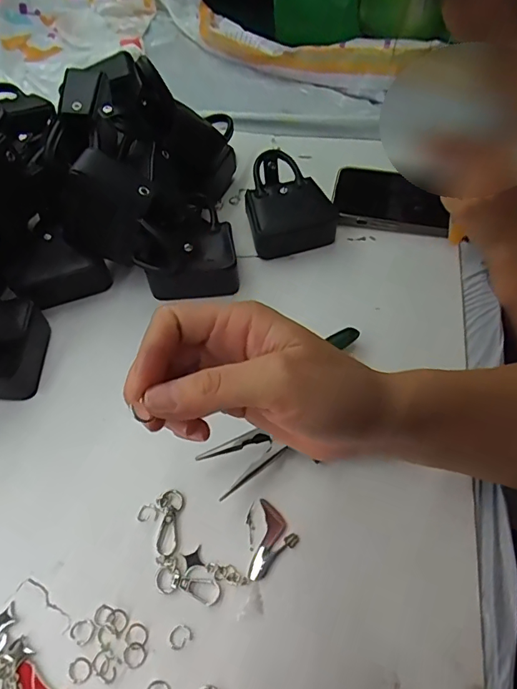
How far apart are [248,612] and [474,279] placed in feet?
1.052

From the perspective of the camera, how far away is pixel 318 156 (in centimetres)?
53.7

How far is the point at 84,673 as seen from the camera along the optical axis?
0.254 meters

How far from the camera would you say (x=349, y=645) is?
10.22 inches

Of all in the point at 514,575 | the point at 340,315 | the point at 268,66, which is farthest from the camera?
the point at 268,66

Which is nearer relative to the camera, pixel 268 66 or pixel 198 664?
pixel 198 664

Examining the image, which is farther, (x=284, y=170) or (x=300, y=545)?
(x=284, y=170)

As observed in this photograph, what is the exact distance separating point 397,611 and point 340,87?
569 millimetres

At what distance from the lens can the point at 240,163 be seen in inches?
20.77

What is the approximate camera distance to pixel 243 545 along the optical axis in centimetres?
29.1

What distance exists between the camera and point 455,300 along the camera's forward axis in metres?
0.469

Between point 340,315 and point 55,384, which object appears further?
point 340,315

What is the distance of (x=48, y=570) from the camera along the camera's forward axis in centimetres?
28.6

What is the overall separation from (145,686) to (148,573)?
5.5cm

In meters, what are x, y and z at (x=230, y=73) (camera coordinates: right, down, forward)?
(-0.038, -0.370, 0.634)

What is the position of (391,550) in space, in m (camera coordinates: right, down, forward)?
(0.083, 0.128, 0.288)

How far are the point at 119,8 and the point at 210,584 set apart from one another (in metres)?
0.800

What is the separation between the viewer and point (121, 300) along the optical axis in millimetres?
417

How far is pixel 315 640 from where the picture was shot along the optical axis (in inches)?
10.28

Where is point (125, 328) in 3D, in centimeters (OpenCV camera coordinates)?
(-11.5, -1.4, 40.1)

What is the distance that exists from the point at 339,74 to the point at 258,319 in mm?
499

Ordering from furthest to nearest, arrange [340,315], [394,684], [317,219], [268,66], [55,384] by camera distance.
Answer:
[268,66] > [340,315] > [317,219] > [55,384] > [394,684]

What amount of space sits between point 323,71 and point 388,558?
1.893ft
